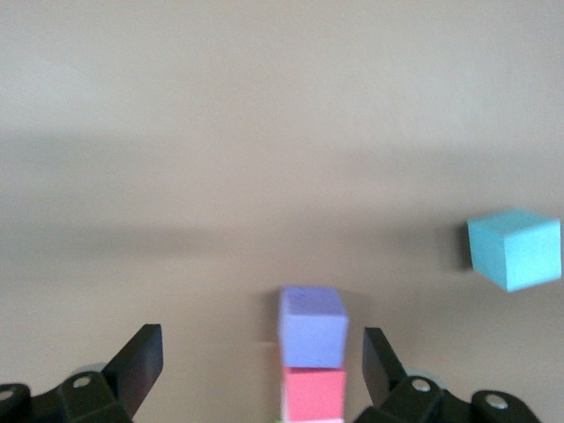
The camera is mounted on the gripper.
Sideways and up-down adjustment to point the claw at the red block at (314,389)?
A) left 1.6 inches and down 5.3 inches
B) left 1.6 inches and up 5.3 inches
C) right 1.6 inches and down 5.3 inches
D) right 1.6 inches and up 5.3 inches
C
Nearer to the end effector: the light-blue cube at (514,242) or the purple block at (312,319)?
A) the light-blue cube
B) the purple block
B
How far forward until the jaws are level with the red block at (314,389)?
A) 3.7 inches
B) 7.0 inches
B
